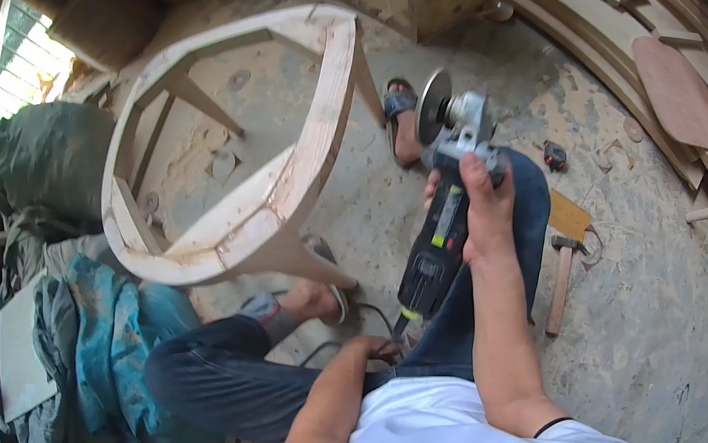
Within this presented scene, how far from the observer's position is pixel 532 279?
1.221ft

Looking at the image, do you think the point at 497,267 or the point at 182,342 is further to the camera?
the point at 182,342

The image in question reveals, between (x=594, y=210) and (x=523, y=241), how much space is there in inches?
23.06

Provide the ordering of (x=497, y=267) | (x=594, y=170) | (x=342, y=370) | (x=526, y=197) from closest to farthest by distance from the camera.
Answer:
(x=497, y=267) < (x=526, y=197) < (x=342, y=370) < (x=594, y=170)

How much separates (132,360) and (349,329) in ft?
1.857

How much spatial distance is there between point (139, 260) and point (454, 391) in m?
0.526

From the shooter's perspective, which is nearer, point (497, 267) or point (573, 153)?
point (497, 267)

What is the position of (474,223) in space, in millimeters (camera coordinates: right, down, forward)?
(121, 1, 292)

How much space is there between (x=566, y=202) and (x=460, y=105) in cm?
67.0

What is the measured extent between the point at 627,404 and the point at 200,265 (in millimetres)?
1169

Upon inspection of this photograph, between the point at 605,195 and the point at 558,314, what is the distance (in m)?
0.400

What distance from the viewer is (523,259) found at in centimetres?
35.7

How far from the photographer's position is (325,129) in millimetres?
369

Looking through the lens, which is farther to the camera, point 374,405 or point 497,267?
point 374,405

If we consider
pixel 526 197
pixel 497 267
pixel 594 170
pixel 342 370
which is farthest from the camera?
pixel 594 170

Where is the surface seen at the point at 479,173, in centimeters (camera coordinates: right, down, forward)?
(11.5, -4.7, 26.5)

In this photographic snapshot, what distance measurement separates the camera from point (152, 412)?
0.491 meters

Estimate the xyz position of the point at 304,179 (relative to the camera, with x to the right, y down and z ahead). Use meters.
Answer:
(-0.059, -0.050, 0.361)

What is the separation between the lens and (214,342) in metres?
0.410

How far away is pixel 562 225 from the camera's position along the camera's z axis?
0.710m

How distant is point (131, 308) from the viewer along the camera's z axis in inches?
22.26

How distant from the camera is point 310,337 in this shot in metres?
0.778

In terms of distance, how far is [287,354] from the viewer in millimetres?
774
